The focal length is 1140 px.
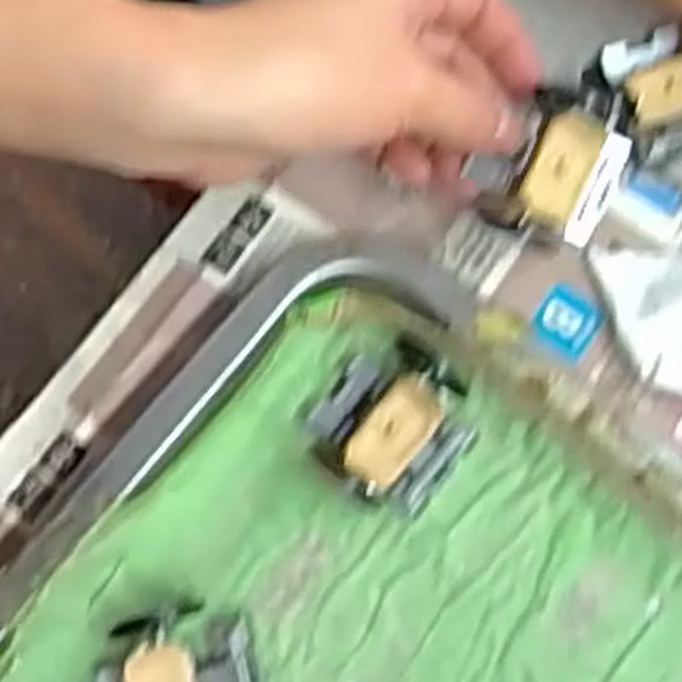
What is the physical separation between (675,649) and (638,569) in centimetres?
2.6

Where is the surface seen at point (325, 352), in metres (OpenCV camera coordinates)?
(-0.005, 0.003, 0.366)

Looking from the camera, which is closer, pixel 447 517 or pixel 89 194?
pixel 447 517

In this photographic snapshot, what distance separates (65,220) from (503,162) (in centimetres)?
95.0

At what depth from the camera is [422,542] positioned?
1.164ft

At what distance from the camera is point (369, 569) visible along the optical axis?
1.164ft

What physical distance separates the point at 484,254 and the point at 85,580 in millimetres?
159

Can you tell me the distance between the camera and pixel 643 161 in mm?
370

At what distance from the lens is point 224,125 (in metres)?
0.278

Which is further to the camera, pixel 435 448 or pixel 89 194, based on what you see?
pixel 89 194

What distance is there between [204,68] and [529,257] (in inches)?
5.75

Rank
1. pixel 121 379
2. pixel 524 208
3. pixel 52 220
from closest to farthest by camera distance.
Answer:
1. pixel 524 208
2. pixel 121 379
3. pixel 52 220

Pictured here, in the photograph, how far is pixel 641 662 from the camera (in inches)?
13.64

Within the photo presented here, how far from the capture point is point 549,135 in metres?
0.330

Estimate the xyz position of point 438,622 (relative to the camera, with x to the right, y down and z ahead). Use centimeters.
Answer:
(3.0, 8.5, 35.1)

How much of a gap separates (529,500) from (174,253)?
0.142 meters

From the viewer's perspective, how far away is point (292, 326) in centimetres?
35.6

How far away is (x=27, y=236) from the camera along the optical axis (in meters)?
1.224

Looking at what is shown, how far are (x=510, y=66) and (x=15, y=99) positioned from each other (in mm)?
148

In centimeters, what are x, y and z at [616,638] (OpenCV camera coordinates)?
(8.4, 9.0, 34.8)

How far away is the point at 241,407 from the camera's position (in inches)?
14.32

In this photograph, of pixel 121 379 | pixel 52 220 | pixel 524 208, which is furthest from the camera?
pixel 52 220

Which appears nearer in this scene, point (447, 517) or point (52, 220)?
point (447, 517)
